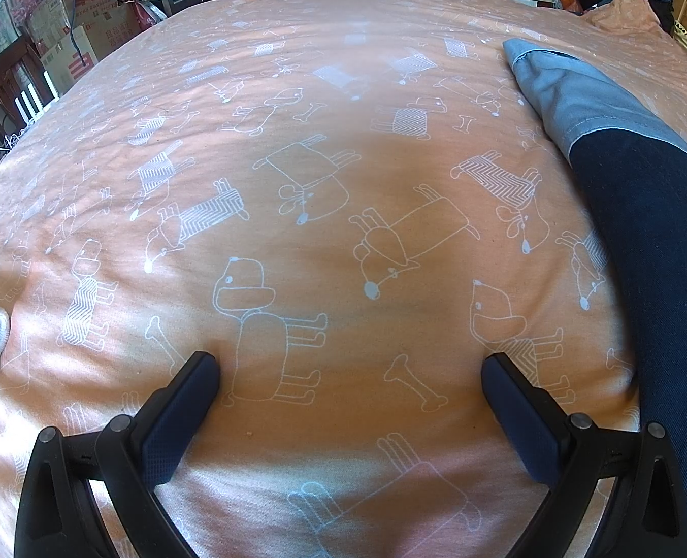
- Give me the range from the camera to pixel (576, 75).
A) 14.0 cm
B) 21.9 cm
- A
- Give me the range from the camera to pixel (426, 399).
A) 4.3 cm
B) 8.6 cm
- B
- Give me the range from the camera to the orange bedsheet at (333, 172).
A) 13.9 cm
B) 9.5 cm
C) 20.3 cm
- A
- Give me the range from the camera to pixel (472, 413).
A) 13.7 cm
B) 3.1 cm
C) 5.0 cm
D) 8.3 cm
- D
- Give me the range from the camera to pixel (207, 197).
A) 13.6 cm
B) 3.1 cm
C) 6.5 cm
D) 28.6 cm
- A
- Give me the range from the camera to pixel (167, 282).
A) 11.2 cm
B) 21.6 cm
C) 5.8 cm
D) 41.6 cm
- A
